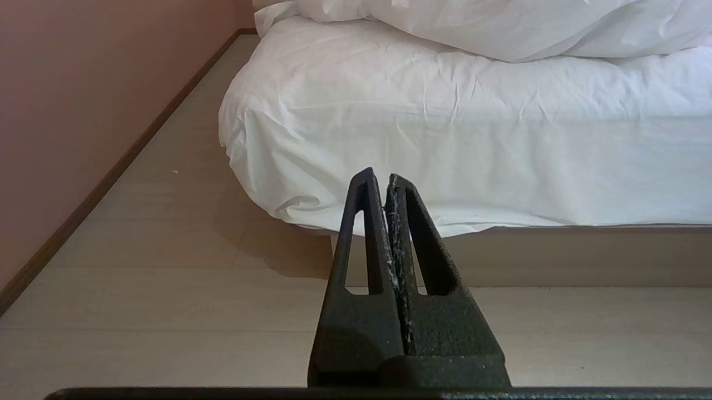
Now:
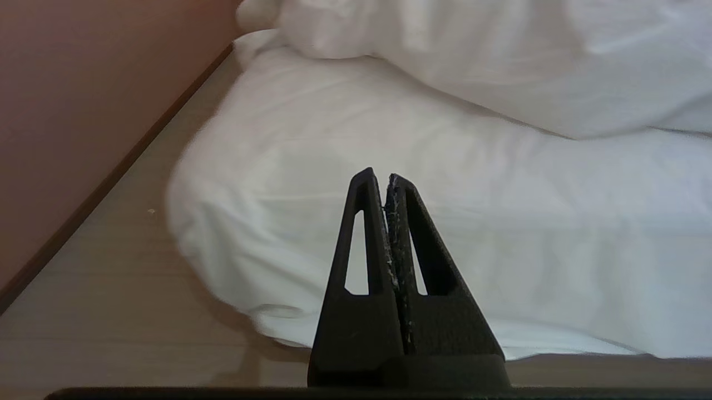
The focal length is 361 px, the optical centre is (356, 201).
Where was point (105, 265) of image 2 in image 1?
[140, 213]
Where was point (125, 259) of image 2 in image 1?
[157, 208]
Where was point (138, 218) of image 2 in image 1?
[164, 177]
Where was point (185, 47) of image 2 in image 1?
[195, 34]
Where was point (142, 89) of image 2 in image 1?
[160, 69]
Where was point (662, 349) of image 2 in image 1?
[584, 219]
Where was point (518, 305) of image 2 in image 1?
[478, 190]
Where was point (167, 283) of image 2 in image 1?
[195, 224]
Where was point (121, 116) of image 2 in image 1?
[143, 92]
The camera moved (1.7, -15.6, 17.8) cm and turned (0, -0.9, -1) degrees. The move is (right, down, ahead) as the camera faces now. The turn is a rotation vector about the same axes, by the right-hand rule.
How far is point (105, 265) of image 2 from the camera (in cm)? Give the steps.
In image 1: (140, 213)
Lens distortion: small
Without the rotation = (140, 213) rotated by (0, 0.9, 1) degrees = (147, 209)
Shift in y = 209 - 265 = -56 px
Pixels from centre = 209 - 201 = 8 px
Depth = (focal length × move down - pixels from centre × move ahead) / shift = (361 × (-15.6) - 8 × 17.8) / (-56) = (-5631.6 - 142.4) / (-56) = -5774 / (-56) = 103.1 cm
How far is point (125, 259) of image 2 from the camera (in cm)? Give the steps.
In image 1: (157, 208)
Lens distortion: small
Without the rotation = (157, 208) rotated by (0, 0.9, 1) degrees = (164, 205)
Shift in y = 205 - 259 = -54 px
Pixels from centre = 205 - 201 = 4 px
Depth = (focal length × move down - pixels from centre × move ahead) / shift = (361 × (-15.6) - 4 × 17.8) / (-54) = (-5631.6 - 71.2) / (-54) = -5702.8 / (-54) = 105.6 cm
